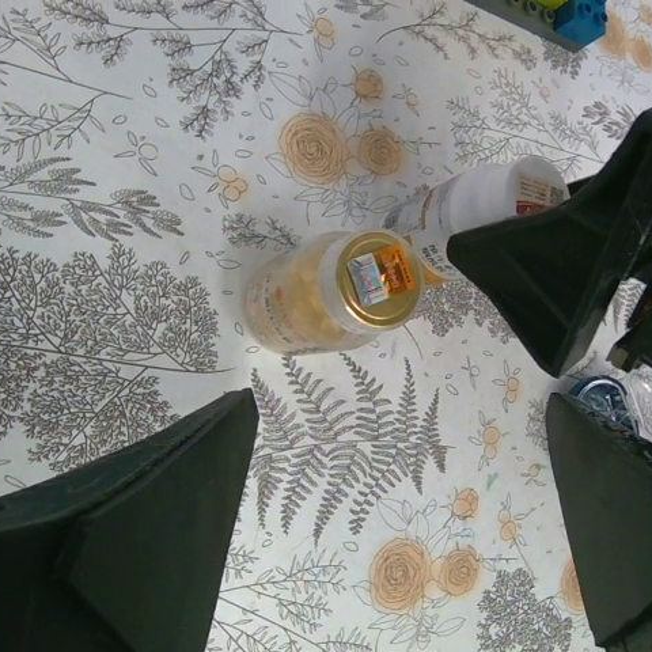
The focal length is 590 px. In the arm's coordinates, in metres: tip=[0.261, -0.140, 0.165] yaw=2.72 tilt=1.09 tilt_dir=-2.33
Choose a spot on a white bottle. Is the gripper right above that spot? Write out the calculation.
White bottle: at (495, 193)
Where the gripper would land: (229, 404)
Offset right in the image ≈ 0.085 m
Offset up in the image ≈ 0.092 m
Image right, in the arm's axes = (cos(yaw), sin(yaw)) = (cos(2.72), sin(2.72)) = (-0.912, 0.409)
Image up, in the arm's axes = (-sin(yaw), cos(yaw)) = (-0.409, -0.912)
Move = offset right * image right + offset up * image up = 0.085 * (-0.912, 0.409) + 0.092 * (-0.409, -0.912) = (-0.115, -0.049) m
New position = tip + move = (0.261, -0.140) + (-0.115, -0.049) = (0.146, -0.189) m
Distance to move = sqrt((-0.115)^2 + (-0.049)^2) = 0.125 m
Lined up (within 0.02 m)? 0.125 >= 0.02, so no
